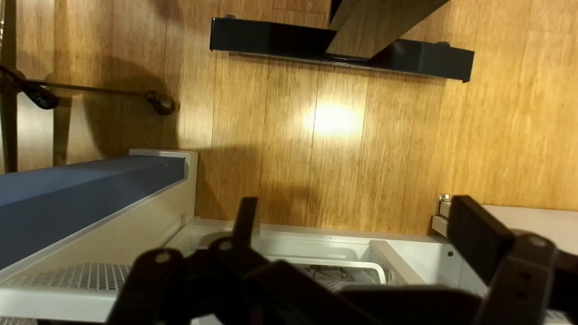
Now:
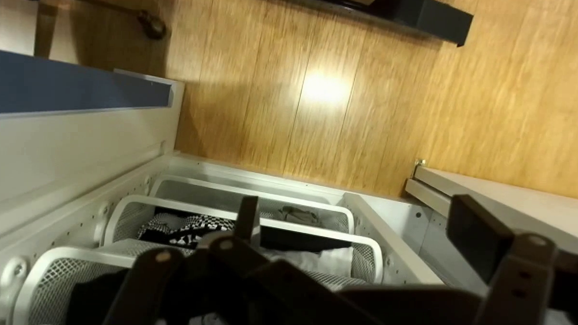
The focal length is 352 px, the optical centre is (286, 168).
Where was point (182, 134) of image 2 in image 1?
[201, 201]
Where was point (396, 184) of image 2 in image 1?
[421, 222]
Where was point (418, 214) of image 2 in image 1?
[450, 253]
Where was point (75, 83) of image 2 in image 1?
[95, 196]
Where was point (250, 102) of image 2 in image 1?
[263, 162]
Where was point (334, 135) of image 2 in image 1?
[351, 182]
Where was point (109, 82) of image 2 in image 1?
[127, 181]
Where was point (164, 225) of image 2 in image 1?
hidden
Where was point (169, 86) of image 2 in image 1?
[183, 159]
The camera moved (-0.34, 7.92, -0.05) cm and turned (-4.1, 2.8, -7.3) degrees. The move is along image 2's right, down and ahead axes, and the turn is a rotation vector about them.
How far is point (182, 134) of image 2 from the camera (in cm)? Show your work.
Same point in image 1: (201, 201)
Lens distortion: small
Corrected for the turn = (201, 201) rotated by (4.1, -2.8, 7.3) degrees = (181, 164)
Parallax in y = 164 − 134 = 30 px
Pixels from centre = 164 − 168 = -4 px
Depth = (focal length × move down − pixels from centre × move ahead) / parallax = (352 × 7.92 − (-4) × (-0.05)) / 30 = (2787.84 − 0.2) / 30 = 2787.64 / 30 = 92.9 cm
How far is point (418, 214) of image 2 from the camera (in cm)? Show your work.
Same point in image 1: (450, 253)
Lens distortion: small
Corrected for the turn = (450, 253) rotated by (4.1, -2.8, 7.3) degrees = (417, 244)
Parallax in y = 244 − 214 = 30 px
Pixels from centre = 244 − 168 = 76 px
Depth = (focal length × move down − pixels from centre × move ahead) / parallax = (352 × 7.92 − 76 × (-0.05)) / 30 = (2787.84 − (-3.8)) / 30 = 2791.64 / 30 = 93.1 cm
